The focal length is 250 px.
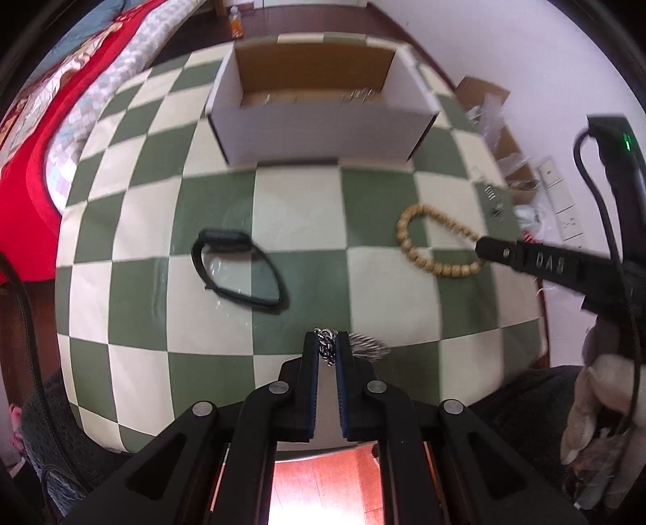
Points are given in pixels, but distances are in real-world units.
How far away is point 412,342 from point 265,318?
0.117m

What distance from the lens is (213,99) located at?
0.139 metres

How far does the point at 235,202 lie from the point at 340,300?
12.0 cm

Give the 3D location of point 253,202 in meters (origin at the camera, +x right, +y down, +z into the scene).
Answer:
(-0.060, -0.060, 0.198)

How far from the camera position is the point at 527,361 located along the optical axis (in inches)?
7.51

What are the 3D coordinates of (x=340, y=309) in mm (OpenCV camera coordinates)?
(13, 27, 187)

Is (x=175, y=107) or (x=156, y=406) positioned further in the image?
(x=175, y=107)

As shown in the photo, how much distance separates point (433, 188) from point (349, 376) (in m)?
0.208

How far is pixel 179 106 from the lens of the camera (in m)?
0.219

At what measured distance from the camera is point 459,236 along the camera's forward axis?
0.210 metres

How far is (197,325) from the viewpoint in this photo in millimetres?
174

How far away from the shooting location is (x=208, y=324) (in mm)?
175

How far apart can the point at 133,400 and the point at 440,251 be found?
12.30 inches

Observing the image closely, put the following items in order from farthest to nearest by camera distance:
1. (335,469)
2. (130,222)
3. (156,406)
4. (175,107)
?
1. (335,469)
2. (175,107)
3. (130,222)
4. (156,406)

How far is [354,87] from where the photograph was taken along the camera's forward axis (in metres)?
0.234

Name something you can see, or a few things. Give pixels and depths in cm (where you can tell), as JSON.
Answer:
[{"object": "black band", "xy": [236, 275]}, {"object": "silver chain bracelet", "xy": [365, 350]}, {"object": "open cardboard box", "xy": [323, 121], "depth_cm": 16.5}]

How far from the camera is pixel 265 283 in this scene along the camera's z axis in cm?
18.6

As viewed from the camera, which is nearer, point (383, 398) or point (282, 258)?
point (383, 398)
